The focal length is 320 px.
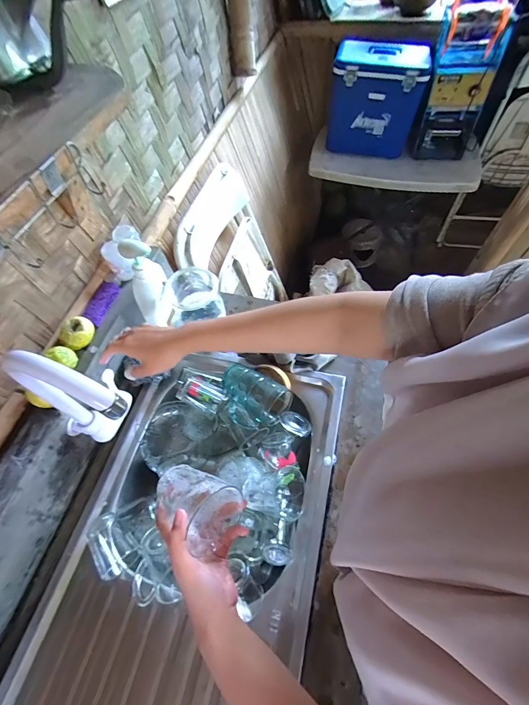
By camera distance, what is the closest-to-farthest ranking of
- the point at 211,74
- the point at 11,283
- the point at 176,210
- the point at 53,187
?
the point at 53,187
the point at 11,283
the point at 176,210
the point at 211,74

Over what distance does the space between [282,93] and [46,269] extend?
59.14 inches

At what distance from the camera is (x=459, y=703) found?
0.153 metres

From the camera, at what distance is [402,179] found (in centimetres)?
135.4

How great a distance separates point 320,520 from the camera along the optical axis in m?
0.509

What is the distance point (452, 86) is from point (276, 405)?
1422 mm

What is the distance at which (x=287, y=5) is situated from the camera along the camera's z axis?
1429mm

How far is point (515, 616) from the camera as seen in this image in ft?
0.463

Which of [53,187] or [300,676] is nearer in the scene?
[53,187]

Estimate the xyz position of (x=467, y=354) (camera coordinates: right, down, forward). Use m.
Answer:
(0.134, 0.002, 0.208)

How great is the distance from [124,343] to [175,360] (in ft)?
0.269

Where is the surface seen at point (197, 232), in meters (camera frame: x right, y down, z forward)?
(-0.240, -0.432, 1.152)

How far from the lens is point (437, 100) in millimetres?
1251

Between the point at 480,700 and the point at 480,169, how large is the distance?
6.629 ft

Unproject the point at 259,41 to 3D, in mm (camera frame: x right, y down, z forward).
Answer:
(-21, -1338, 1379)

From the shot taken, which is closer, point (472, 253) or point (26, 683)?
point (26, 683)

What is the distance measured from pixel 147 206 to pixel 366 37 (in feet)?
4.189

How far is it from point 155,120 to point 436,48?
3.845 feet

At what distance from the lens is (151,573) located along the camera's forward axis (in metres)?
0.503

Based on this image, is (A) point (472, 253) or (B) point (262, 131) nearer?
(B) point (262, 131)

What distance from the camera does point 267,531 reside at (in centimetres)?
53.3

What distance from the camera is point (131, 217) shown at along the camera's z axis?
28.81 inches

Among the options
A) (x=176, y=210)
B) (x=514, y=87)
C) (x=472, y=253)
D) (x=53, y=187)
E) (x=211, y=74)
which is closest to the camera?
(x=53, y=187)
